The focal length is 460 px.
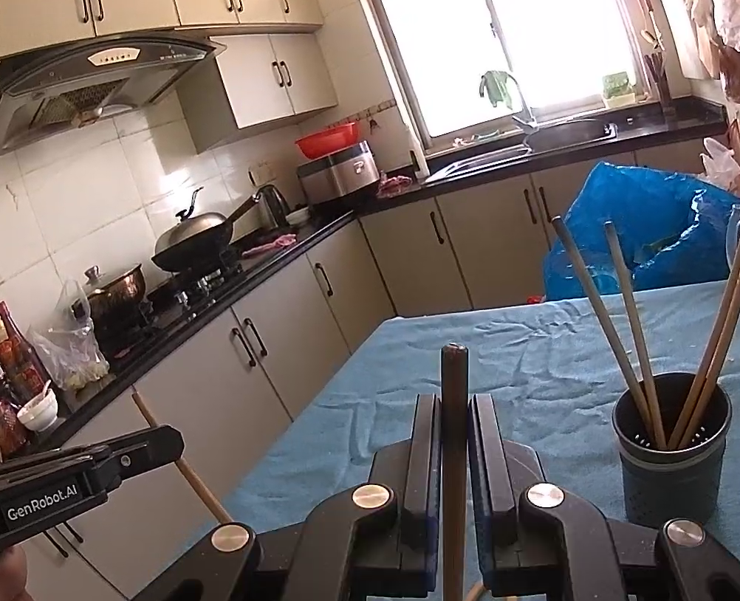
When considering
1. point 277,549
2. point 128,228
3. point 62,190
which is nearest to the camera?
point 277,549

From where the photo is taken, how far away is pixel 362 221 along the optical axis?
1.84 metres

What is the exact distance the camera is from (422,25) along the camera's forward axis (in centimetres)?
194.4

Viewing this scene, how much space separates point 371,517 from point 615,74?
6.919 feet

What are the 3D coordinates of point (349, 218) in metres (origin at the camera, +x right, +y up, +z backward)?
(-0.085, 0.326, -1.792)

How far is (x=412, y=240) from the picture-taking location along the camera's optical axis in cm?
177.5

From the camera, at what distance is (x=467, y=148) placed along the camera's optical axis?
1996 millimetres

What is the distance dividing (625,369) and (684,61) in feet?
5.37

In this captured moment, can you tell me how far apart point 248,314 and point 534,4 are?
1774mm

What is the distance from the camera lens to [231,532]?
71 mm

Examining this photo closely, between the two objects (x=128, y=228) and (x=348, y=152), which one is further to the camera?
(x=348, y=152)

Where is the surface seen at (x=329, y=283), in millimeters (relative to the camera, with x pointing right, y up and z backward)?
(-151, 63, -1659)

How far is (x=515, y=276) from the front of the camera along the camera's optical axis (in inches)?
64.39

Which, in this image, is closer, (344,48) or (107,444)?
(107,444)

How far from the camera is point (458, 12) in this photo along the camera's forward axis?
1.83 metres

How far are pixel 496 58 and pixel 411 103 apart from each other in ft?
1.64

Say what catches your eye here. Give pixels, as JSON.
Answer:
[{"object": "darker brown chopstick", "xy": [453, 376]}]

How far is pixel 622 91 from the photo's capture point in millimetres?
1577
